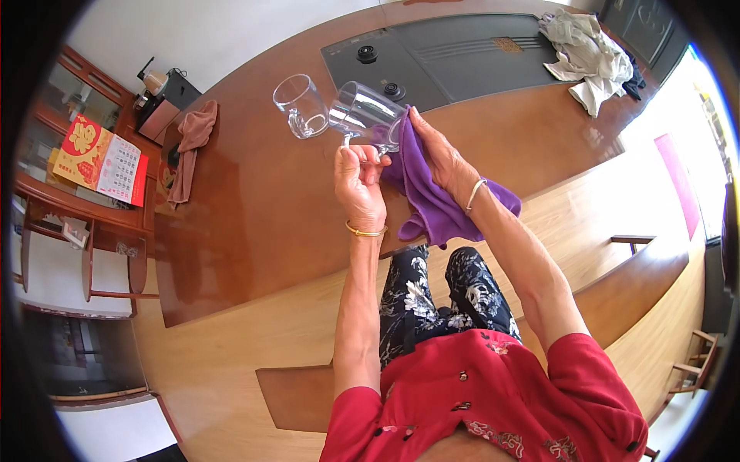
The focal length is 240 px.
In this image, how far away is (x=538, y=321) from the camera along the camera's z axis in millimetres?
236

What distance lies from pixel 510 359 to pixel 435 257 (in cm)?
78.2

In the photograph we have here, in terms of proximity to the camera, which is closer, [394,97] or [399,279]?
[394,97]

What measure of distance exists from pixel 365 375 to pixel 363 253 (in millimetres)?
178

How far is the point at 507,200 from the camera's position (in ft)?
1.138

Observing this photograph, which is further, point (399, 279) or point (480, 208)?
point (399, 279)

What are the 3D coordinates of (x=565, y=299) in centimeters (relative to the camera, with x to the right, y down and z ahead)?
(23.2, 7.8, 21.8)

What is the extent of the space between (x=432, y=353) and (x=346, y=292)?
0.608 ft

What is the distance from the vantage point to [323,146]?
0.424 m

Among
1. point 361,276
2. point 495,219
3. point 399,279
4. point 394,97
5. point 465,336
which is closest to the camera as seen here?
point 495,219

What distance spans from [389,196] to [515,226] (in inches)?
9.58

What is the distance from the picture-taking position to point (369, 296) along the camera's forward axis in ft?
1.115

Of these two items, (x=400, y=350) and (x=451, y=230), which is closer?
(x=451, y=230)

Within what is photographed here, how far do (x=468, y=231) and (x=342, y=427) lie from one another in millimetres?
326

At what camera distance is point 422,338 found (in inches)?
18.48

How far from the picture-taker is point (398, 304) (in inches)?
22.05

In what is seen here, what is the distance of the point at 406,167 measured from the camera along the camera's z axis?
331mm

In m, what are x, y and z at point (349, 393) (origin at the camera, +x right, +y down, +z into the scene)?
(-0.036, 0.205, 0.259)

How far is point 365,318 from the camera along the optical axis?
13.19 inches

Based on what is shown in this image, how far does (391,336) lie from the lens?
512 mm

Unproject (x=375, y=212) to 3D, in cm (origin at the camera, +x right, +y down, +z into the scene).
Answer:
(-0.2, -3.1, 32.4)

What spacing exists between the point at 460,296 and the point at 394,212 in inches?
11.30

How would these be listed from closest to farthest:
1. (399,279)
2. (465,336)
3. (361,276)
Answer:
(361,276)
(465,336)
(399,279)
